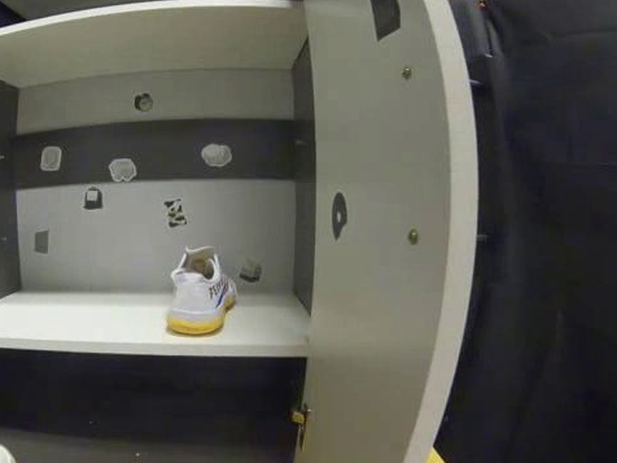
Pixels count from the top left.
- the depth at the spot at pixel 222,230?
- Approximately 68.3 centimetres.
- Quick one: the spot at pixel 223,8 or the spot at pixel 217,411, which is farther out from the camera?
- The spot at pixel 217,411.
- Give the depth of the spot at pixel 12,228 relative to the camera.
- Approximately 57.6 centimetres.
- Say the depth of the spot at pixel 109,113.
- Approximately 63.3 centimetres.
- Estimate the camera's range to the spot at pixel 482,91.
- Approximately 103.0 centimetres.
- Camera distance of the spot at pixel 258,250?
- Approximately 69.6 centimetres.
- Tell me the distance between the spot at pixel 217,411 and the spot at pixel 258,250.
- Approximately 30.6 centimetres.
